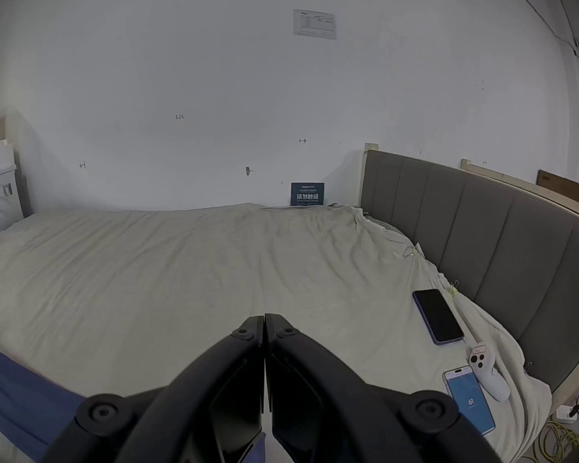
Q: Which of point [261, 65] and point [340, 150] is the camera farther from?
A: point [340, 150]
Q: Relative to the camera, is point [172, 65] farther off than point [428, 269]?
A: Yes
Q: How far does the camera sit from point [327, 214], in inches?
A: 40.3
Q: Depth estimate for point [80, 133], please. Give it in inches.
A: 32.9
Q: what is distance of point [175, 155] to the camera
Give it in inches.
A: 39.7
